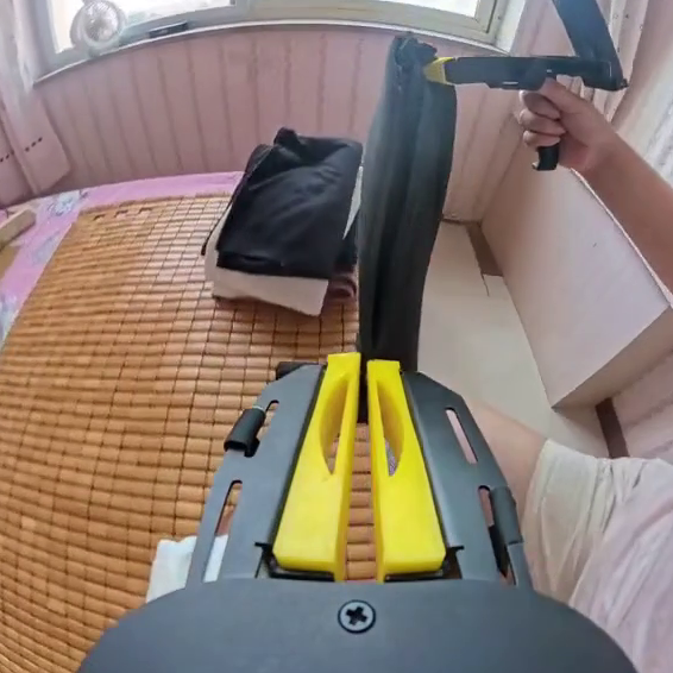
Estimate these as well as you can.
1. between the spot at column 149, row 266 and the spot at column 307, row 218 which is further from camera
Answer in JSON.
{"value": "spot at column 149, row 266"}
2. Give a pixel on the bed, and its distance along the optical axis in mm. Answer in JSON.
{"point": [92, 389], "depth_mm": 565}
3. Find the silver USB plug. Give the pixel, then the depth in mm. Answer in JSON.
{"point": null, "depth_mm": null}
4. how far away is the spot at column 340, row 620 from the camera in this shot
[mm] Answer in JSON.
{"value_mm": 43}
